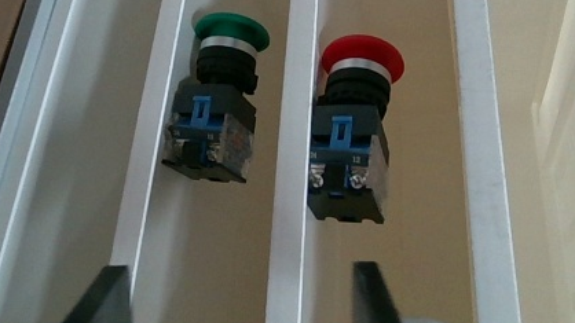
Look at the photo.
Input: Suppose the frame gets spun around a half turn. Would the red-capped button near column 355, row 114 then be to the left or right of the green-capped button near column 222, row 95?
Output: Left.
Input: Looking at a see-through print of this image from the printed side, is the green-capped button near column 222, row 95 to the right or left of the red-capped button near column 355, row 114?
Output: Left.
